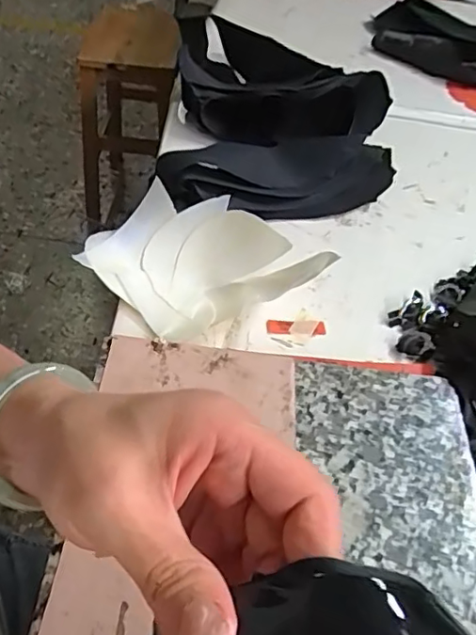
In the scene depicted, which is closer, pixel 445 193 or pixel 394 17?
pixel 445 193

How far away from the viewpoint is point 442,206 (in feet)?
2.211

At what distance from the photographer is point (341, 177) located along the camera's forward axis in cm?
64.8

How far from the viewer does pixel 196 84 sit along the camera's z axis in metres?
0.688

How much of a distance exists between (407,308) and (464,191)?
0.743 ft

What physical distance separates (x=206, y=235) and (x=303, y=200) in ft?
0.475

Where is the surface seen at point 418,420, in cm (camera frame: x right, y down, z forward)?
(12.9, 7.9, 44.0)

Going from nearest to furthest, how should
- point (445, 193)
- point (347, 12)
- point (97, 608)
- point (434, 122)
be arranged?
point (97, 608)
point (445, 193)
point (434, 122)
point (347, 12)

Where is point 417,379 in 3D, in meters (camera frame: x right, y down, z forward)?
(0.136, 0.052, 0.467)

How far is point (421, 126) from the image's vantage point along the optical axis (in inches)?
31.28

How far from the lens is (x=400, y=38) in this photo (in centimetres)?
89.4

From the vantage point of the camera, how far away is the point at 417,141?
762mm

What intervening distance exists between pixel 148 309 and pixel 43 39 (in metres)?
2.428

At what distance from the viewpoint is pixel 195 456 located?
17.3 centimetres

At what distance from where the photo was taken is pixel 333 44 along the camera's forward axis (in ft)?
3.344

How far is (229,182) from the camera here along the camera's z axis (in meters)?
0.598

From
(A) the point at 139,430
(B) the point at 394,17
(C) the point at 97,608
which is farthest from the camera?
(B) the point at 394,17

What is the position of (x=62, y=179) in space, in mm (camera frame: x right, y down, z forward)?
(-583, -443, 1804)

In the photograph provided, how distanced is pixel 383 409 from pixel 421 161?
1.311 feet

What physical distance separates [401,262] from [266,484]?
0.470 m

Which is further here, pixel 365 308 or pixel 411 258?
pixel 411 258

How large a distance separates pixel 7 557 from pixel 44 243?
4.066ft

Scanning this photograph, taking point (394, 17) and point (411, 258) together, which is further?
point (394, 17)
